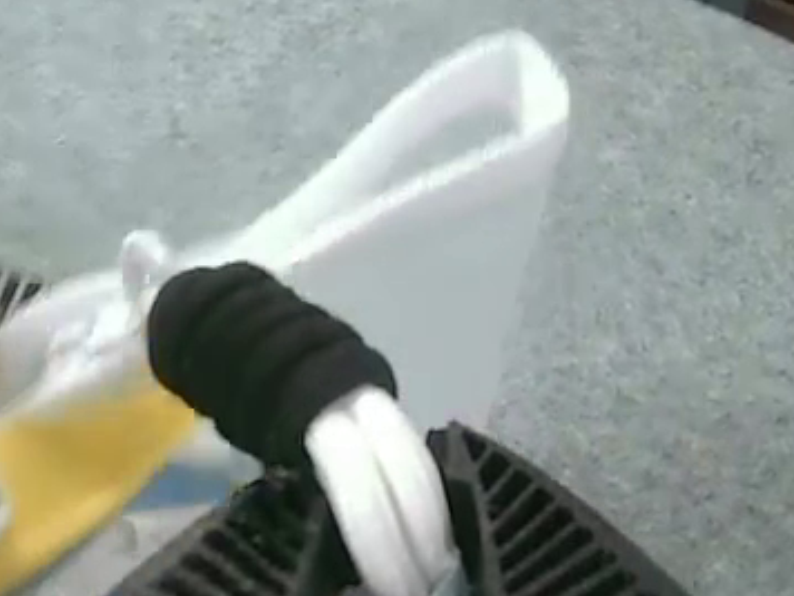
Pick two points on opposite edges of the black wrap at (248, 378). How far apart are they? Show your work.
True size ≈ 1.8 cm
Edge pixels: (213, 419), (312, 304)
Apparent size = √((312 - 213)² + (419 - 304)²) = 152 px
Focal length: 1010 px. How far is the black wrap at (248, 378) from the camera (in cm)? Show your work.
Depth = focal length × true size / apparent size = 1010 × 1.8 / 152 = 12.0 cm
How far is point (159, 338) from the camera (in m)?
0.131
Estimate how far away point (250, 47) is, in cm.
48.1
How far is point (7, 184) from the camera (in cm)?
43.6
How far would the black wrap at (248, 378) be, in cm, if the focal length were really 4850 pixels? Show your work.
Depth = focal length × true size / apparent size = 4850 × 1.8 / 152 = 57.4 cm
